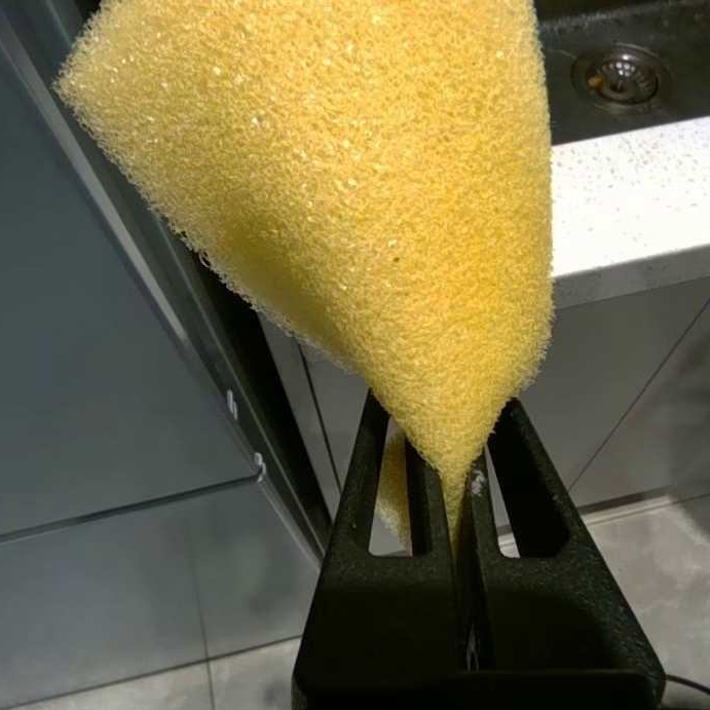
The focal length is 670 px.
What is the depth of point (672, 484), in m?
1.035
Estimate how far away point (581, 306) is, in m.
0.446
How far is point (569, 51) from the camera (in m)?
0.811
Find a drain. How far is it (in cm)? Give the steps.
Position in the image: (621, 73)
Edges: (573, 78), (669, 78)
Size in the image = 669 - 573 = 96 px
Physical size ~ 11.1 cm
Depth = focal length * physical size / size in the image = 670 * 11.1 / 96 = 77.5 cm
